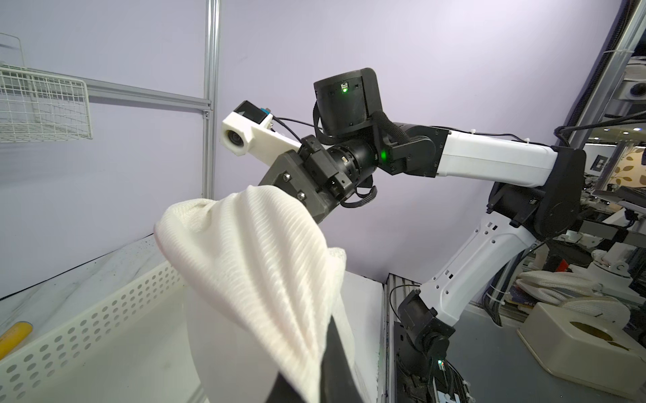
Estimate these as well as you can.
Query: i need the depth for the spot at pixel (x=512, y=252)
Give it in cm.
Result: 34.8 cm from the camera.
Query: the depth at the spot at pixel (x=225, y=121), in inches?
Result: Roughly 9.3 in from the viewpoint.
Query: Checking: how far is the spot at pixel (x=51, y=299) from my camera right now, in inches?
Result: It's about 17.6 in away.
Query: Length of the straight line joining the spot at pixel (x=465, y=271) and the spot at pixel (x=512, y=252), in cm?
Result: Roughly 7.1 cm in a straight line.
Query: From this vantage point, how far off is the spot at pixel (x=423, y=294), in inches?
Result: Depth: 16.8 in.
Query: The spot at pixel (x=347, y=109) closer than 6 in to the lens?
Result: No
